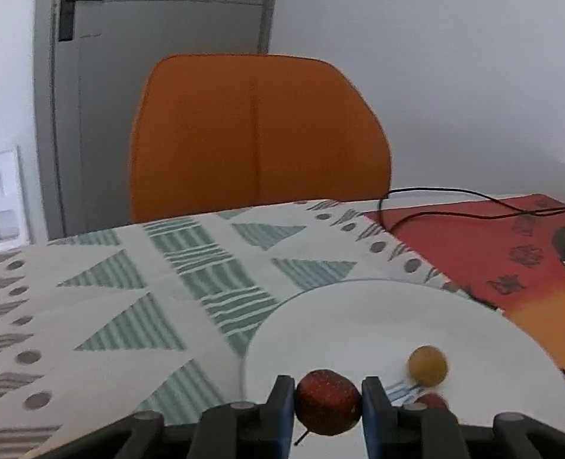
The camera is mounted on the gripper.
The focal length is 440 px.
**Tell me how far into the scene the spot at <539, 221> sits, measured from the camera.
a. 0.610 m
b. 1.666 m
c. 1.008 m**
a

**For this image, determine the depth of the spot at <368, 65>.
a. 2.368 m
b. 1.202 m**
b

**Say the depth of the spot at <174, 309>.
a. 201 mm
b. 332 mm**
b

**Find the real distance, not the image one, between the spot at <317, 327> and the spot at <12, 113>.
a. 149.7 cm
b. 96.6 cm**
a

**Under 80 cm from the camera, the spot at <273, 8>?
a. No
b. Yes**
a

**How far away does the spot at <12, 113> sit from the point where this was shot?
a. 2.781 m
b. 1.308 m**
b

